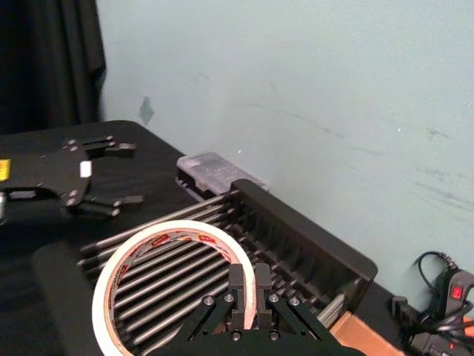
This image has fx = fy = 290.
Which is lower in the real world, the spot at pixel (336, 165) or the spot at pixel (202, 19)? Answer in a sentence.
Of the spot at pixel (336, 165) and the spot at pixel (202, 19), the spot at pixel (336, 165) is lower.
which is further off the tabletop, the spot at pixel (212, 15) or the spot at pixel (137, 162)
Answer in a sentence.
Of the spot at pixel (212, 15) and the spot at pixel (137, 162), the spot at pixel (212, 15) is higher.
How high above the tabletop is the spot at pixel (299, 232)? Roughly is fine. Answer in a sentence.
Measured up from the tabletop, the spot at pixel (299, 232) is at 85 millimeters.
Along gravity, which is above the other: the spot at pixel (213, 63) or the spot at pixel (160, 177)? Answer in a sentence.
Of the spot at pixel (213, 63) and the spot at pixel (160, 177), the spot at pixel (213, 63) is higher.
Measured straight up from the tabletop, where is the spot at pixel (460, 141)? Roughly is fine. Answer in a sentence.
The spot at pixel (460, 141) is 216 millimeters above the tabletop.
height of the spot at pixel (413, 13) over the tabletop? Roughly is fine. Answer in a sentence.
Relative to the tabletop, the height of the spot at pixel (413, 13) is 322 millimeters.
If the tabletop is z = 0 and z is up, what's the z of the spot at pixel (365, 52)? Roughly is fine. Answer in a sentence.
The spot at pixel (365, 52) is 278 millimeters above the tabletop.
